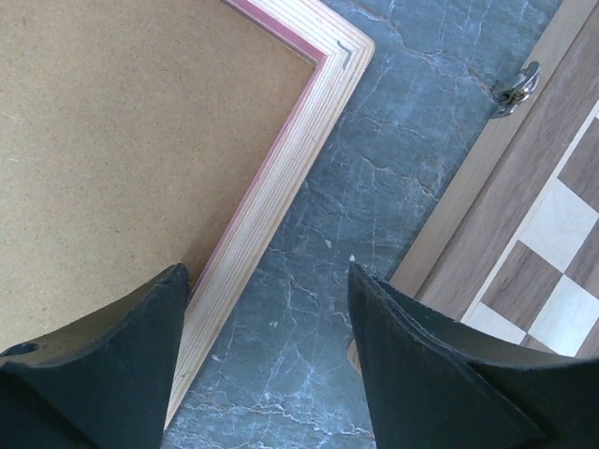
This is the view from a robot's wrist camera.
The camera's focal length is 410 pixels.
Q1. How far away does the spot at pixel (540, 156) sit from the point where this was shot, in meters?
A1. 0.173 m

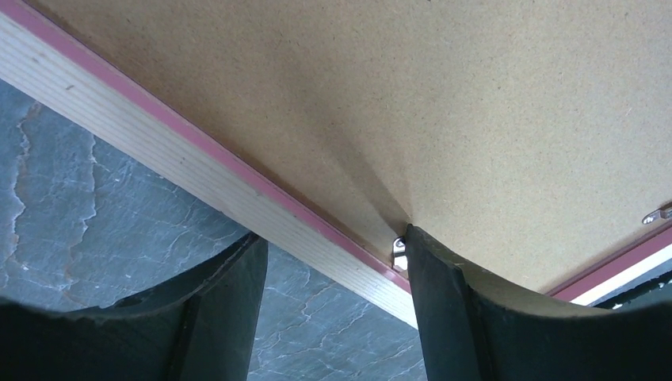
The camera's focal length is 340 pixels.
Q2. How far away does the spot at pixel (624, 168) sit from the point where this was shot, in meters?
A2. 0.152 m

